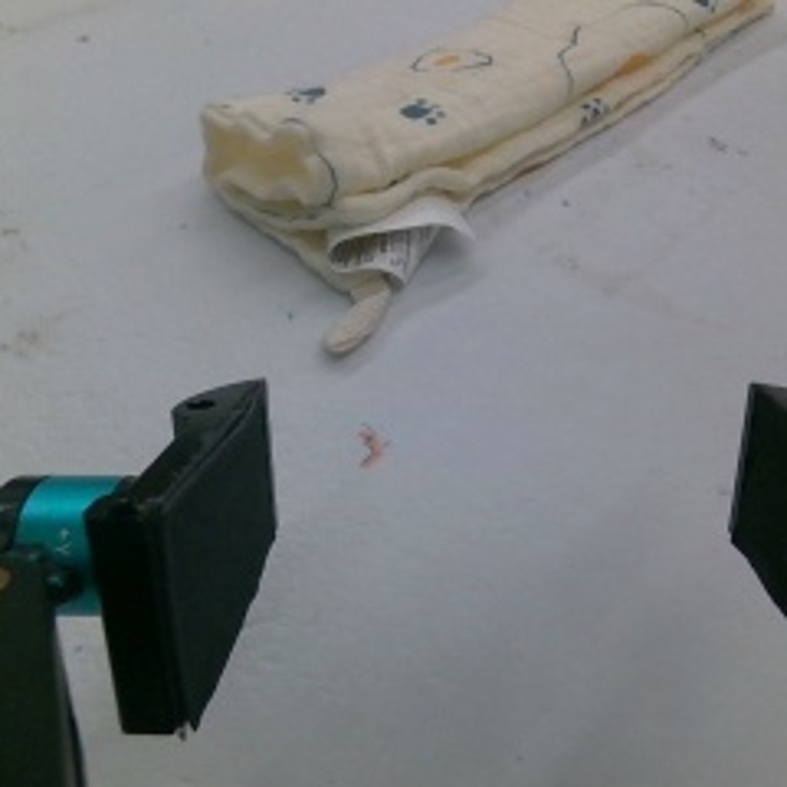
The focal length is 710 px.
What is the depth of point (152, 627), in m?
0.07
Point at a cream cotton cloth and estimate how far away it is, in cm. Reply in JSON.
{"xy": [434, 122], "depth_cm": 22.6}
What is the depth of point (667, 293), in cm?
21.9
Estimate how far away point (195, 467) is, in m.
0.08
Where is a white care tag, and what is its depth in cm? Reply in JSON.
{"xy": [382, 247], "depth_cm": 21.2}
